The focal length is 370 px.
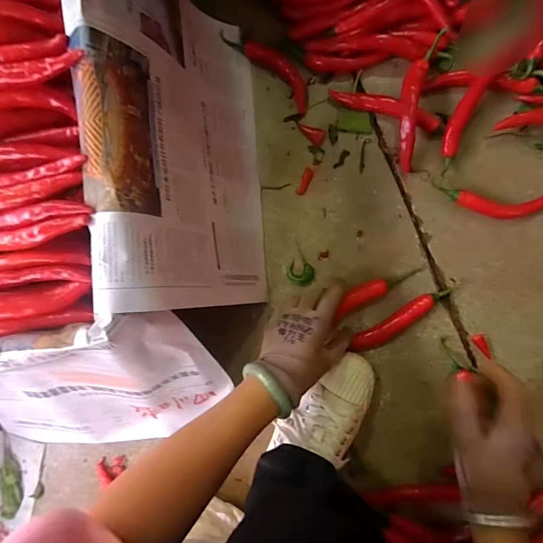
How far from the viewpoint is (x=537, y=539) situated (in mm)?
432

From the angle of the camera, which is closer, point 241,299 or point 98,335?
point 98,335

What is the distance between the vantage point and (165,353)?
1.259 feet

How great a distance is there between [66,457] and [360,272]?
0.505m

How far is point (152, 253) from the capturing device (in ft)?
1.105

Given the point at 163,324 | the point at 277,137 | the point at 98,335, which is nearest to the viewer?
the point at 98,335

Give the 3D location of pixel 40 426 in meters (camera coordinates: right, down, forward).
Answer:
(-0.332, 0.222, 0.528)

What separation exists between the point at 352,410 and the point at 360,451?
0.252 ft

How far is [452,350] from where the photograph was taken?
0.452 metres

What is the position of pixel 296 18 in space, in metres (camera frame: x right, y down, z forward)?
(0.032, -0.331, 0.480)

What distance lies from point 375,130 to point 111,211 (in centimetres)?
34.2

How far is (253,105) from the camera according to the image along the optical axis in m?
0.504

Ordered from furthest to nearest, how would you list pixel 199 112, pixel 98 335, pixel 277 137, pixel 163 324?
pixel 277 137 > pixel 199 112 > pixel 163 324 > pixel 98 335

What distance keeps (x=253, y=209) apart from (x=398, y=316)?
0.231 metres

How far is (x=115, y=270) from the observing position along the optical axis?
1.052 ft

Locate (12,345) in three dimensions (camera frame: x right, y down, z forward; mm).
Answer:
(-241, 69, 342)

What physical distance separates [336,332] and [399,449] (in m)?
0.171

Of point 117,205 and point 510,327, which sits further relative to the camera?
point 510,327

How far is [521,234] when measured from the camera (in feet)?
1.459

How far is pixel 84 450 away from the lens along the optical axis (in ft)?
1.763

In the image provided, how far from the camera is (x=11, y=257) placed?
352 millimetres

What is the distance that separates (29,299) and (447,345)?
462mm

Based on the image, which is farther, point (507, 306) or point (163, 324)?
point (507, 306)
